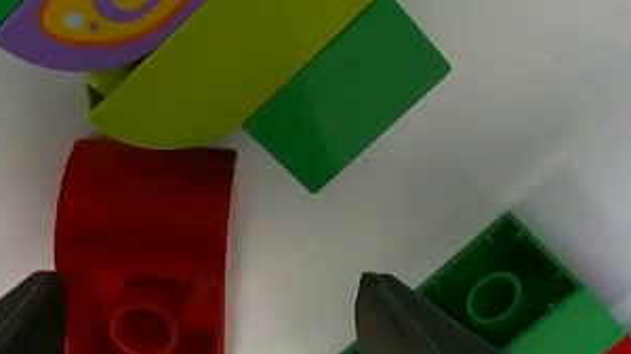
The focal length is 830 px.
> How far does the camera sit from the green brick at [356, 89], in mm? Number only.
135
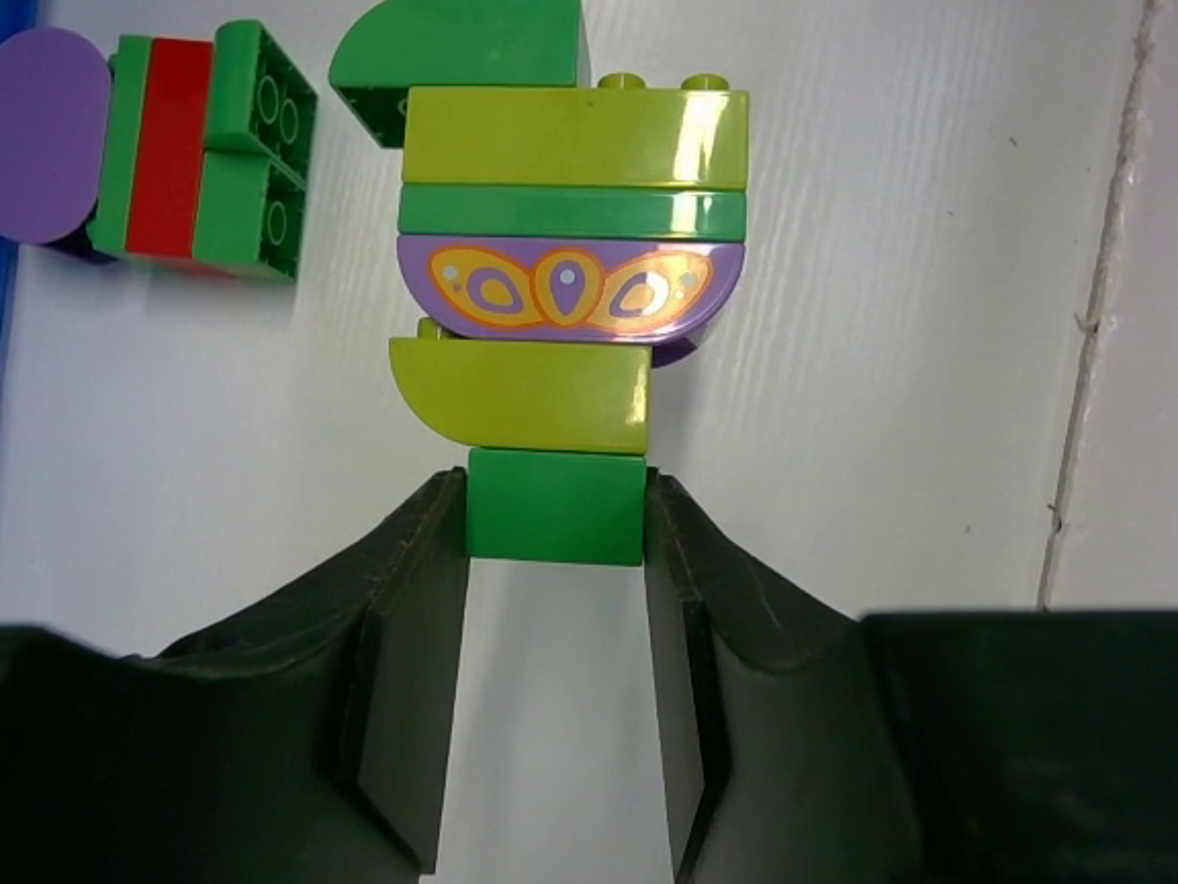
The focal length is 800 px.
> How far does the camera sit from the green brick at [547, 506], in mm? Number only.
139
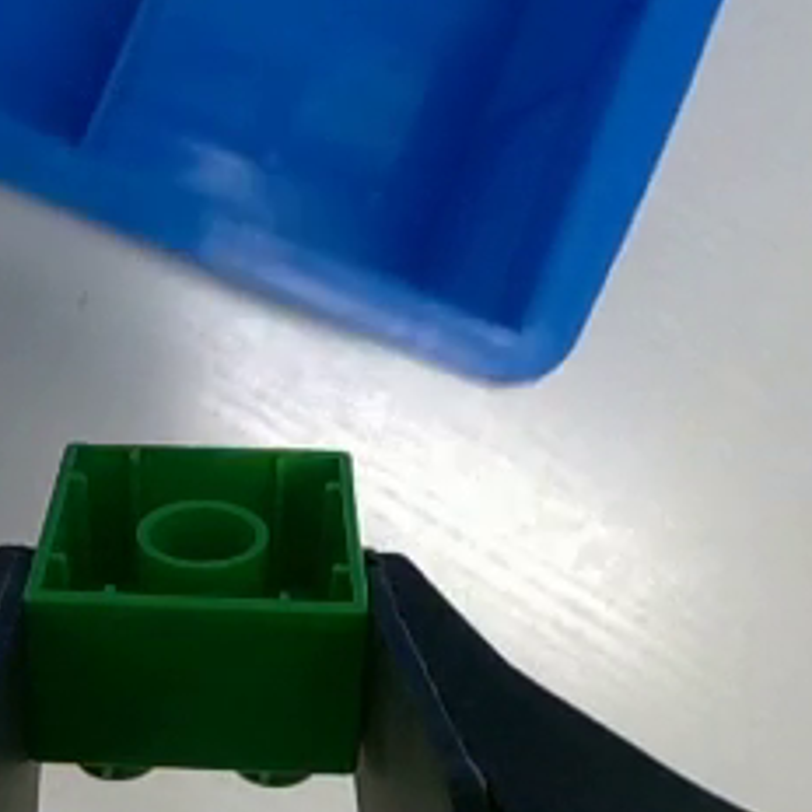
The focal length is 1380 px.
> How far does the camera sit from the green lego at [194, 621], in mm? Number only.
124
